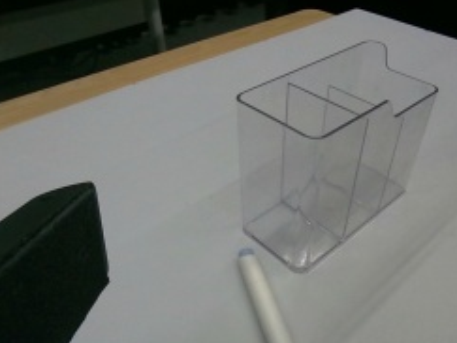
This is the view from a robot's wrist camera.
<question>Do you think the box at (x=337, y=151) is too wide for the gripper fingers if they open to 6.2 centimeters? True or false?</question>
<answer>True.</answer>
<question>In this wrist photo, which way must the box at (x=337, y=151) be shifted sideways to sit at the horizontal centre?</question>
<answer>Left.</answer>
